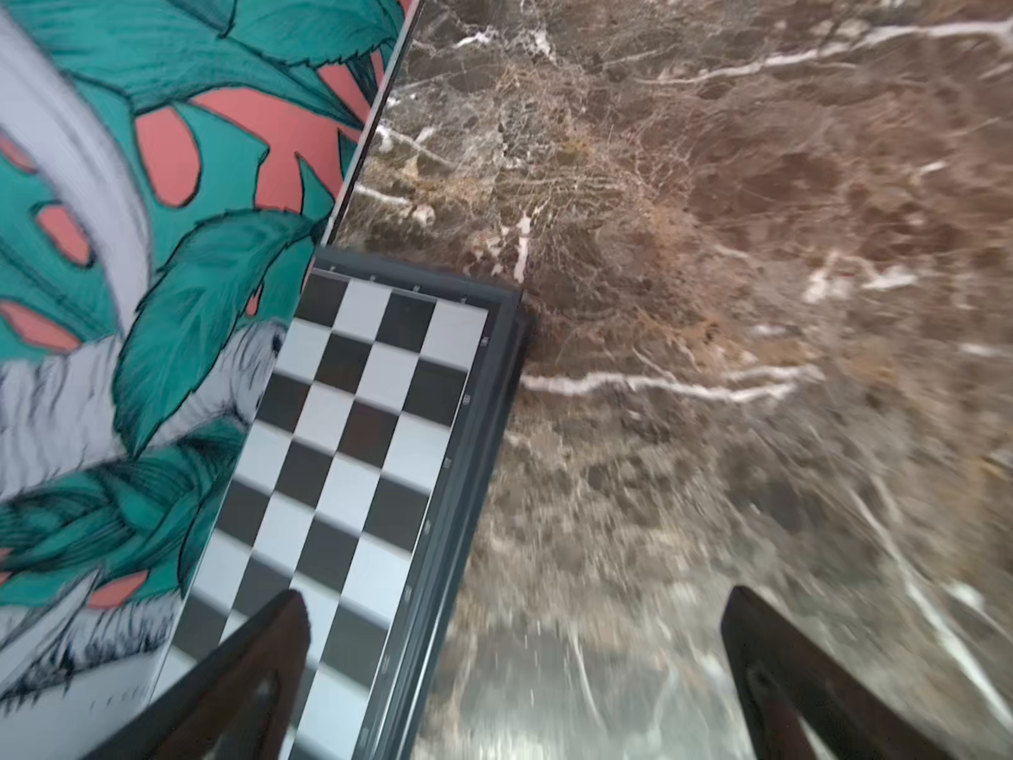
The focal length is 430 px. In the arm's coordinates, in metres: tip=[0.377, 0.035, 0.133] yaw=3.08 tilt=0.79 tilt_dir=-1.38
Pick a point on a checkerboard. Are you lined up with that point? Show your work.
Checkerboard: pixel (359, 422)
Where the gripper would land if it went straight down: (569, 552)
Gap right in the picture: about -0.094 m
Gap up in the picture: about 0.057 m
Picture right, in the arm's axes = (cos(yaw), sin(yaw)) = (cos(3.08), sin(3.08)) = (-0.998, 0.062)
Picture up, in the arm's axes = (-sin(yaw), cos(yaw)) = (-0.062, -0.998)
Move = gap right * picture right + gap up * picture up = -0.094 * (-0.998, 0.062) + 0.057 * (-0.062, -0.998) = (0.090, -0.063) m
Target = tip + move = (0.377, 0.035) + (0.090, -0.063) = (0.467, -0.028) m
Distance to move = sqrt(0.090^2 + (-0.063)^2) = 0.110 m
Lined up (within 0.02 m)? 0.110 >= 0.02, so no
